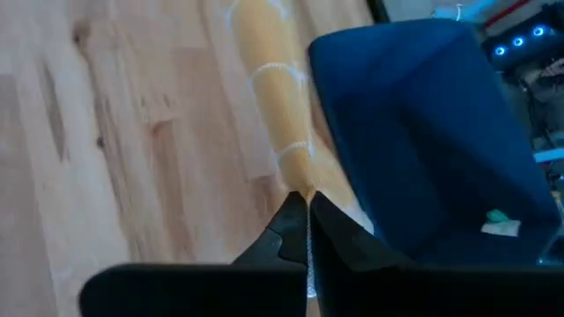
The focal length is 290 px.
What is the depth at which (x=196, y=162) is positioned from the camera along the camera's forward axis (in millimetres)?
293

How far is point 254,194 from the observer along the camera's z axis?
31.4 cm

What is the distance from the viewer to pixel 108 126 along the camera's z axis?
0.868 ft

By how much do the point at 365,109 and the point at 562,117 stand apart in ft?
9.708

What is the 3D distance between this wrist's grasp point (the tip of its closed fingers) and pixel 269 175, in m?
0.219

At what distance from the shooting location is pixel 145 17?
308 millimetres

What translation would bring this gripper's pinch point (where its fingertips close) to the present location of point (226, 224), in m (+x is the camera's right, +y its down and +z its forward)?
(-0.065, 0.048, 0.182)

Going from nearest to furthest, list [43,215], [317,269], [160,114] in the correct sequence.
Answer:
1. [317,269]
2. [43,215]
3. [160,114]

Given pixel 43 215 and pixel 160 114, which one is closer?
pixel 43 215

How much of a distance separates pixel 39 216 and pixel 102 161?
0.202ft

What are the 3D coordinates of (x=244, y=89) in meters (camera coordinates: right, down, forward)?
(-0.043, -0.084, 0.341)

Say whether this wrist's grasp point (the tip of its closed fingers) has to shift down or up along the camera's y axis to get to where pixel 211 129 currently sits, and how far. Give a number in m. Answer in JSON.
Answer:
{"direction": "up", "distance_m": 0.052}

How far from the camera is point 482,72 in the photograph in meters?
0.359

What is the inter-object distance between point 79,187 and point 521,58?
2.967 m

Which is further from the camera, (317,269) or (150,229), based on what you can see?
(150,229)

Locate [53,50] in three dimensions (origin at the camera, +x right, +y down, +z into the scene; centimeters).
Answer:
(-20.8, -10.0, 25.9)

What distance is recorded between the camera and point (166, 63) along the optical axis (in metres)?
0.305

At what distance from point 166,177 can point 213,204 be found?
53mm

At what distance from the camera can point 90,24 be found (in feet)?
0.918

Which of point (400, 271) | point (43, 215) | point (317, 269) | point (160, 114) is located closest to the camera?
point (400, 271)

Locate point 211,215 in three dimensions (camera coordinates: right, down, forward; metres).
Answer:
(-0.069, 0.055, 0.286)

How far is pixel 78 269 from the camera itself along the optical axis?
0.228 m

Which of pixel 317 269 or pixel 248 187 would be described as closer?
pixel 317 269

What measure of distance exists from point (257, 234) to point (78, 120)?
0.200 m

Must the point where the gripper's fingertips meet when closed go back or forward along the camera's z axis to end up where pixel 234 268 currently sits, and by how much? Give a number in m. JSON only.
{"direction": "back", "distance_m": 0.073}

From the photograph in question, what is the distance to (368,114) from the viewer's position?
409 millimetres

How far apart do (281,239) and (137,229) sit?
0.229 meters
